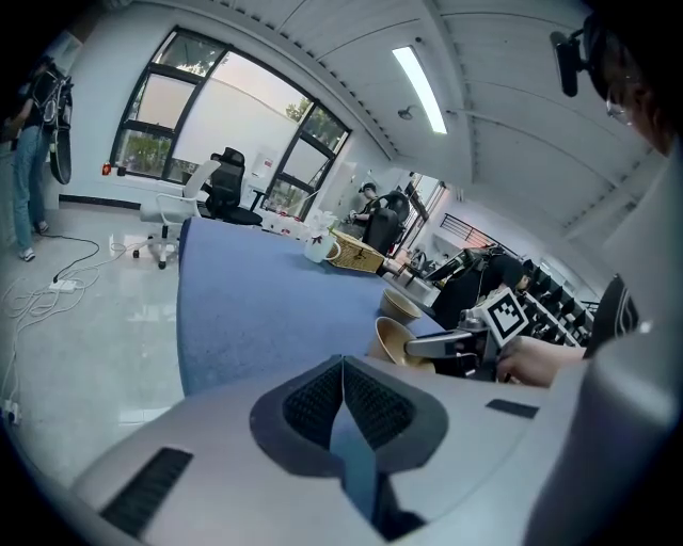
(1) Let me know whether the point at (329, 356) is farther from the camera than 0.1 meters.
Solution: Yep
